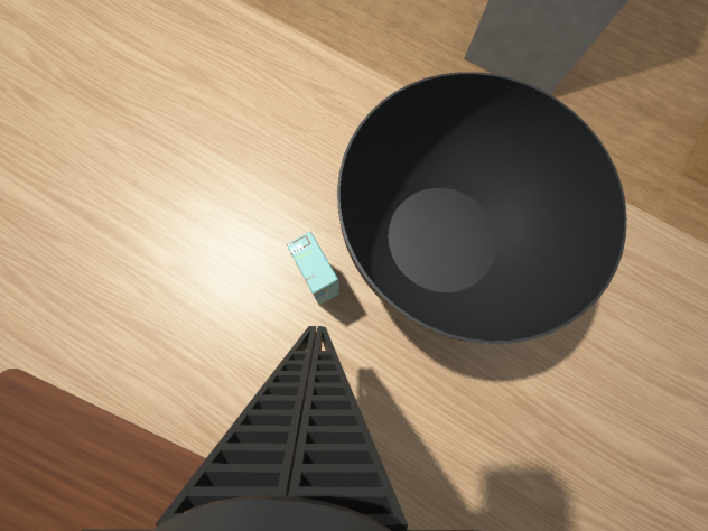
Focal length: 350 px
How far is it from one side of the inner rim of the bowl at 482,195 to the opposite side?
17.2 cm
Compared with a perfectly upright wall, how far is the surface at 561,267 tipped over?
24°
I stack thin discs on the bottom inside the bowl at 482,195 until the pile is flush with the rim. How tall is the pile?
8.4 cm
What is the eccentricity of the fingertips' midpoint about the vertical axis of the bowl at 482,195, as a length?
12.7 cm
